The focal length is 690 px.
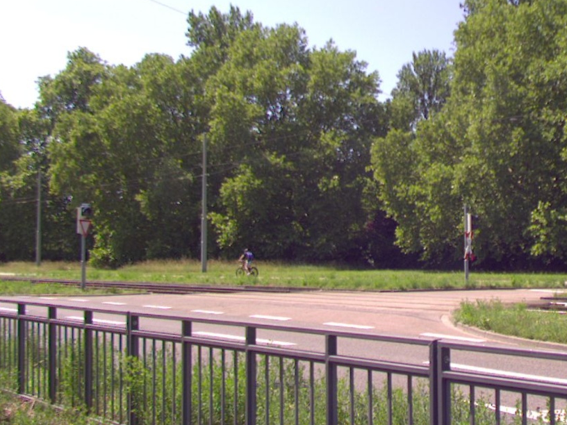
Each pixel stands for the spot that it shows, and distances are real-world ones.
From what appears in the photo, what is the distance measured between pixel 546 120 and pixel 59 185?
159 feet

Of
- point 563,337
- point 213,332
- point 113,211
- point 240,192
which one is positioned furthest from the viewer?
point 113,211

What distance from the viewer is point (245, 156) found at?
2541 inches

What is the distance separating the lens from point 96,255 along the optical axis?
252 ft

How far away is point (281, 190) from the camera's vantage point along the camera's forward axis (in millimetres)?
63426

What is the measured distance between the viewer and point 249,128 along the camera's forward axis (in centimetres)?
6573

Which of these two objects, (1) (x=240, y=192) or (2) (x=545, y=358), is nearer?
(2) (x=545, y=358)

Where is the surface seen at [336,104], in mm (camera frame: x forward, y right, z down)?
(67384, 5214, -10097)

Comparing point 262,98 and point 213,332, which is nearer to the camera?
point 213,332

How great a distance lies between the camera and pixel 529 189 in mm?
45314

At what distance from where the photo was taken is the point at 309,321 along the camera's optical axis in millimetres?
16957

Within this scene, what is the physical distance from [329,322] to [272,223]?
49.9 m

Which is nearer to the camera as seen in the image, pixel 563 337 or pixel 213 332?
pixel 563 337

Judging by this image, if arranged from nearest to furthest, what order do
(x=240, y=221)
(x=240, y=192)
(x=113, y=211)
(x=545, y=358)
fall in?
(x=545, y=358) < (x=240, y=192) < (x=240, y=221) < (x=113, y=211)

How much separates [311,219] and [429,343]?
5045 cm

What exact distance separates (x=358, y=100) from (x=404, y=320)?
5547cm

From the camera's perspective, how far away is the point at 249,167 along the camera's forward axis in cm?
6293

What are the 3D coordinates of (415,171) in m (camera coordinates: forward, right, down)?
(54.37, 10.46, -3.23)

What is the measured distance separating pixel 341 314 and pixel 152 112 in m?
53.1

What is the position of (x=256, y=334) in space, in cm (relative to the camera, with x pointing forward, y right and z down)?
(1446, -52, 243)

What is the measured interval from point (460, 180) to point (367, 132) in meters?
25.5

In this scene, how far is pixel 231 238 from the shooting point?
62.9 m

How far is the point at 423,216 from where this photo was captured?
49.0 metres
